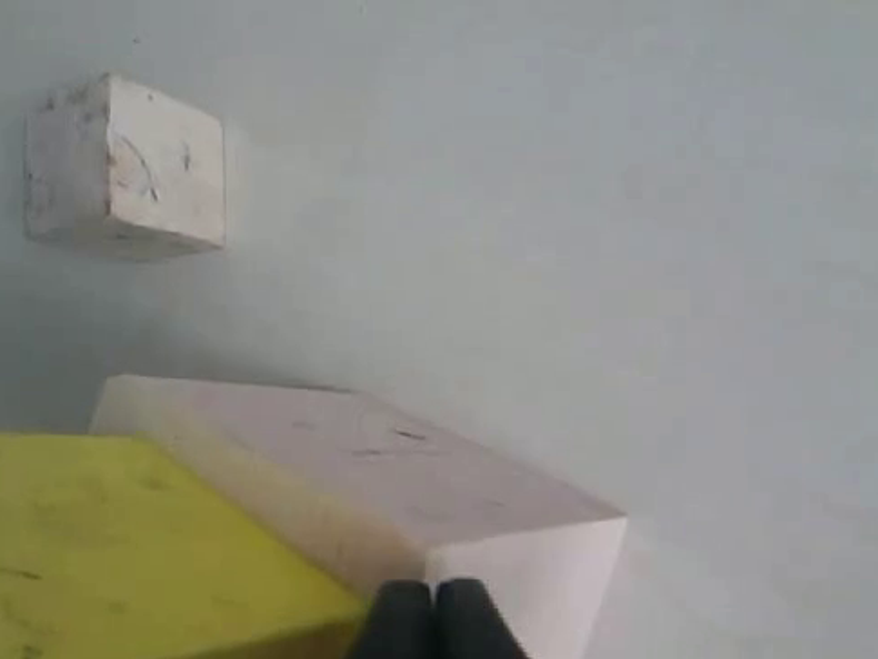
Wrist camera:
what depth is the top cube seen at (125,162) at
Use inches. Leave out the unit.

9.5

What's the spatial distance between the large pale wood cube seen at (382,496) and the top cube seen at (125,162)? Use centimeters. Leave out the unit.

14.3

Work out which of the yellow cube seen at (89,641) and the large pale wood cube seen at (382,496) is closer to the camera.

yellow cube

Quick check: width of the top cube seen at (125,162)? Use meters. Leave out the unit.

0.054

